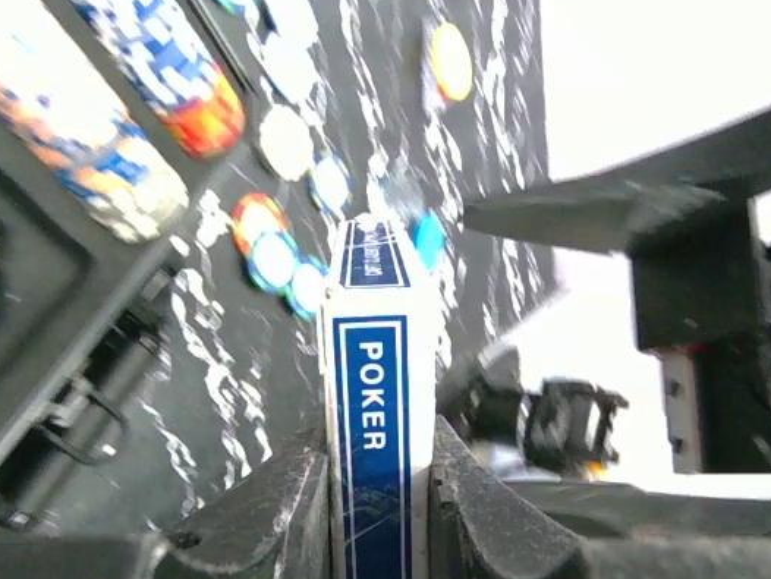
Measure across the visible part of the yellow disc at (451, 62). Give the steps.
Actual span ~ 6.1 cm
Edge pixels: (439, 26), (463, 98)
Span in the image = sqrt((463 - 439)**2 + (98 - 26)**2) = 76 px
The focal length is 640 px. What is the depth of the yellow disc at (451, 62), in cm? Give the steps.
Distance from the camera = focal length * actual span / span in the image = 640 * 6.1 / 76 = 51.4 cm
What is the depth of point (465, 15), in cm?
55.6
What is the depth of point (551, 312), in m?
0.791
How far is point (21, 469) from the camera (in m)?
0.268
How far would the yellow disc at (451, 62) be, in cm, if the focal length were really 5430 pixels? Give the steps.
Distance from the camera = focal length * actual span / span in the image = 5430 * 6.1 / 76 = 435.8 cm
